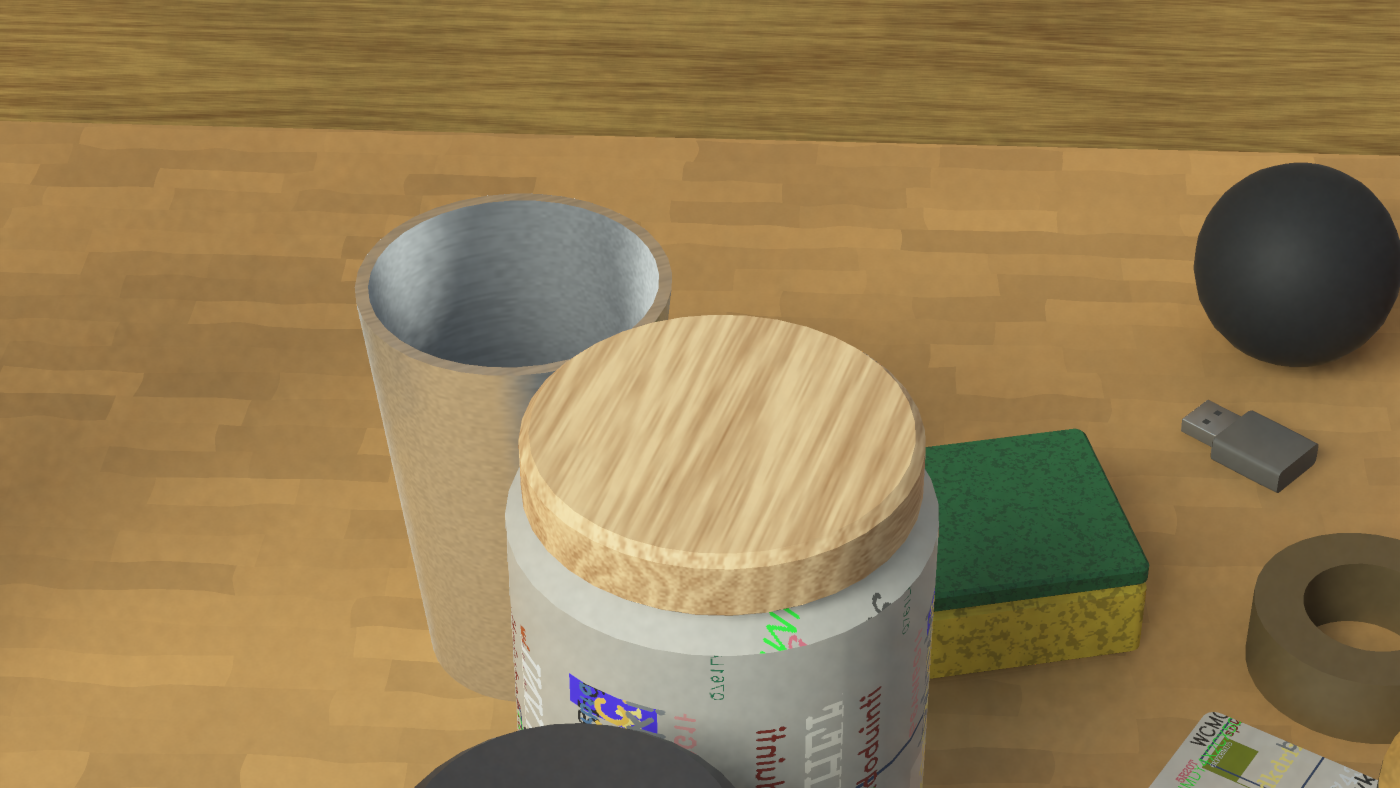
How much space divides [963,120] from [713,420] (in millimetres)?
593

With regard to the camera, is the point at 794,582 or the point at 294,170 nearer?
the point at 794,582

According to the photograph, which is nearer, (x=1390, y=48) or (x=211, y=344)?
(x=211, y=344)

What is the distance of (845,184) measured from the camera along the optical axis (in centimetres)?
86.2

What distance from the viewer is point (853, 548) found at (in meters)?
0.51

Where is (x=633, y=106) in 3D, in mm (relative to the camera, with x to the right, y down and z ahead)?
(-26, -114, 1111)

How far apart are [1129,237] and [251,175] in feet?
0.89

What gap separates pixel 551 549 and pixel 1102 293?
1.091 feet

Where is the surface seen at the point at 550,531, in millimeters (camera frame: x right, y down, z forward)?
(-28, 26, 519)

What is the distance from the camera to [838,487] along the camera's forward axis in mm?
518

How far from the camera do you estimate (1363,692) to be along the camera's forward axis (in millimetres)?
658

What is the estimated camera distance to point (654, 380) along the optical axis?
21.42 inches

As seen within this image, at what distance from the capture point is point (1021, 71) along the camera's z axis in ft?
3.58

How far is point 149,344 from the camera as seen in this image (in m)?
0.80

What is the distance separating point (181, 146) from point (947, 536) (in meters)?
0.32

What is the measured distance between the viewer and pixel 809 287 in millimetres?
818

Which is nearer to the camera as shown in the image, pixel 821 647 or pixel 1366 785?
pixel 821 647
